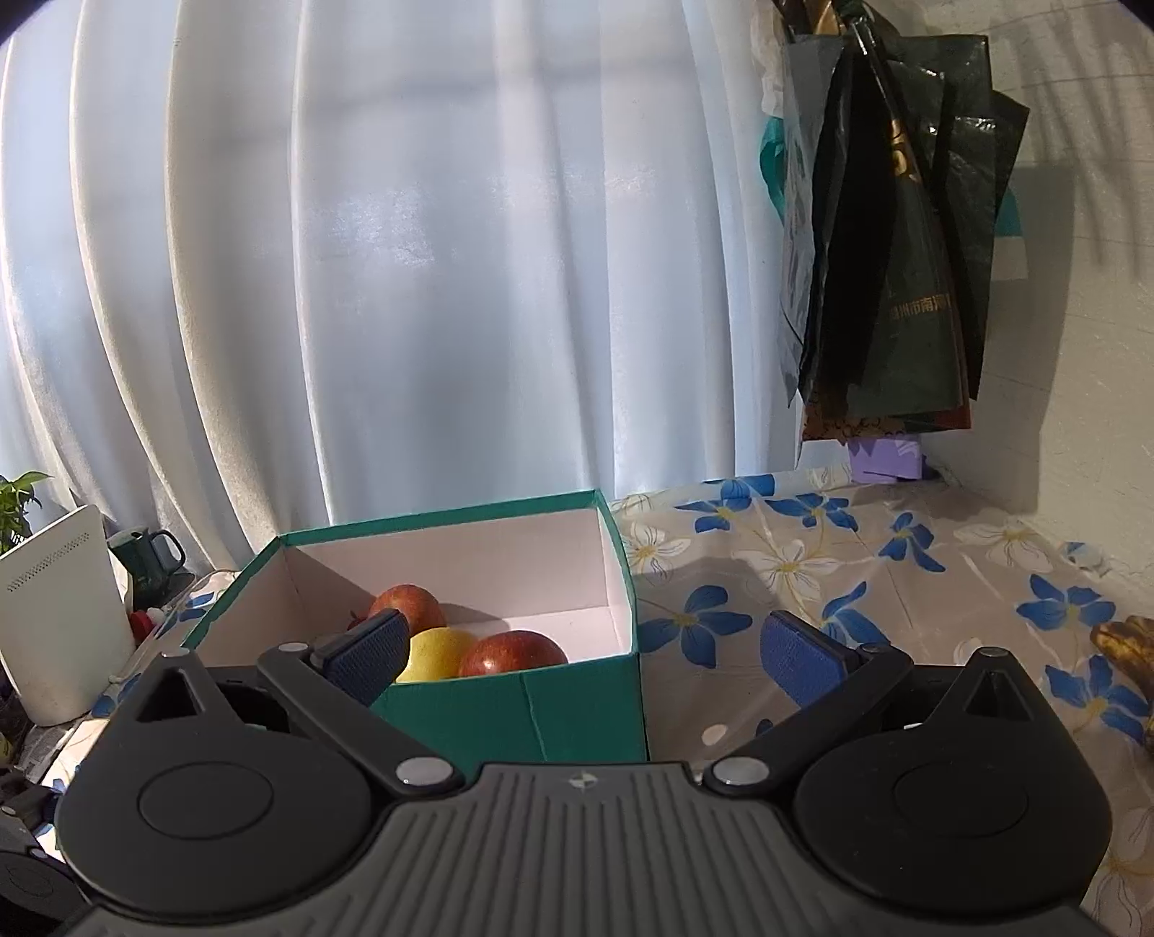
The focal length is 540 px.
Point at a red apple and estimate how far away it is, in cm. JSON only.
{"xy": [503, 652], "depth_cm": 30.2}
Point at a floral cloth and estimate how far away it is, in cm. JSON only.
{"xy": [919, 567], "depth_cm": 42.4}
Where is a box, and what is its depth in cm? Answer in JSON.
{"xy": [542, 564], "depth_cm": 43.8}
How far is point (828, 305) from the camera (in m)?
0.364
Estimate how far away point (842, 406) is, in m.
0.428
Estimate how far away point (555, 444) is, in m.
0.625
